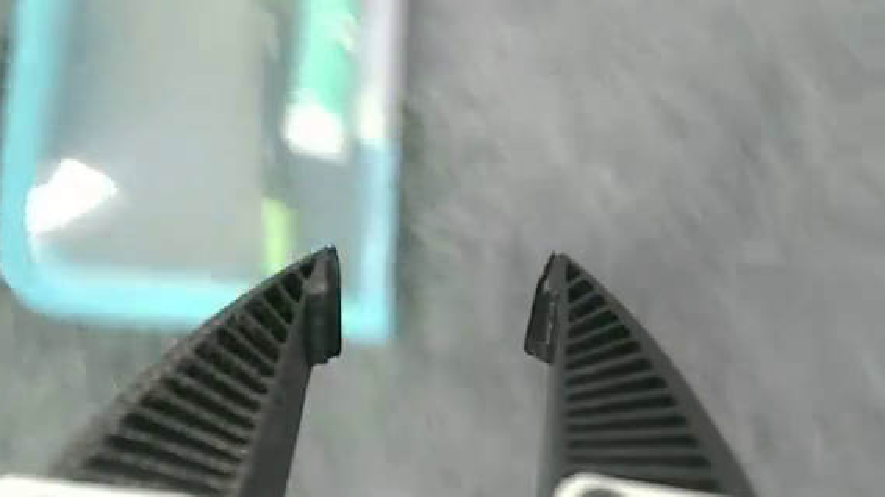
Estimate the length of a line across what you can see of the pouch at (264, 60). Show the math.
True size ≈ 13.8 cm
Opposite edges: (10, 51), (402, 66)
Apparent size = √((402 − 10)² + (66 − 51)²) = 392 px
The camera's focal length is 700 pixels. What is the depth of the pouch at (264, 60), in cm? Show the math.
Distance = focal length × true size ÷ apparent size = 700 × 13.8 ÷ 392 = 24.6 cm
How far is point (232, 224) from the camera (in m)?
0.247
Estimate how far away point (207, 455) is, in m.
0.084
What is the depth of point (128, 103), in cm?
24.8
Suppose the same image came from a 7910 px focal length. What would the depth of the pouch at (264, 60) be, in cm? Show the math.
Distance = focal length × true size ÷ apparent size = 7910 × 13.8 ÷ 392 = 278.5 cm
